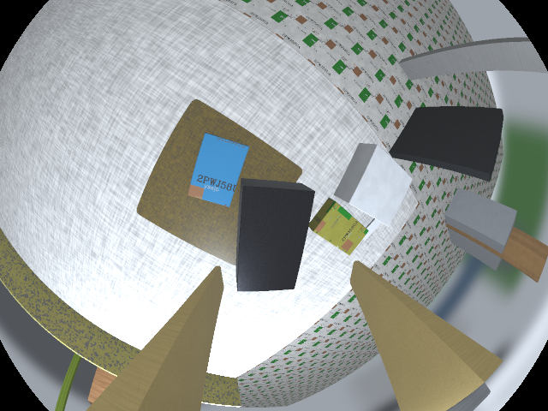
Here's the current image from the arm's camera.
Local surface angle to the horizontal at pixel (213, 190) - 0°
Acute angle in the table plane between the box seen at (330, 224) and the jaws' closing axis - 37°
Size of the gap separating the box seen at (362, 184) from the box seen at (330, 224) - 11 mm
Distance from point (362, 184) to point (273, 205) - 188 mm
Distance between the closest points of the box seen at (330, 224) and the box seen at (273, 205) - 32 mm
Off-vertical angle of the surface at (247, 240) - 90°
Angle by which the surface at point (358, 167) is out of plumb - 0°
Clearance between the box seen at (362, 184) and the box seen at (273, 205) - 83 mm
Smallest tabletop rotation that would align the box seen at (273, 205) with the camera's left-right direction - 83°
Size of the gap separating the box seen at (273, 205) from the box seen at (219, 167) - 8 mm
